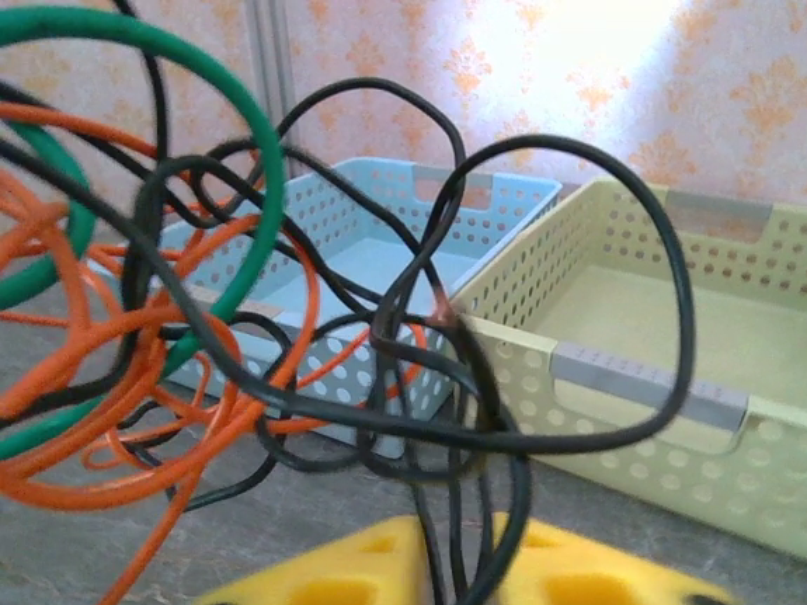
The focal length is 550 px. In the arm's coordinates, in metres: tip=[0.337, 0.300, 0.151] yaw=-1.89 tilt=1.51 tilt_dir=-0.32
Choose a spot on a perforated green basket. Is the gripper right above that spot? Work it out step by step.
Perforated green basket: pixel (781, 449)
Going straight down, the gripper lands: below the picture
Offset right in the picture ≈ 0.133 m
Offset up in the picture ≈ 0.105 m
Picture right, in the arm's axes = (cos(yaw), sin(yaw)) = (cos(-1.89), sin(-1.89)) = (-0.314, -0.949)
Picture up, in the arm's axes = (-sin(yaw), cos(yaw)) = (0.949, -0.314)
Move = offset right · picture right + offset up · picture up = 0.133 · (-0.314, -0.949) + 0.105 · (0.949, -0.314) = (0.058, -0.159) m
New position = tip + move = (0.337, 0.300) + (0.058, -0.159) = (0.395, 0.141) m
Length of the move = √(0.058² + (-0.159)²) = 0.169 m
Lined up (within 0.02 m)? 0.169 ≥ 0.02, so no
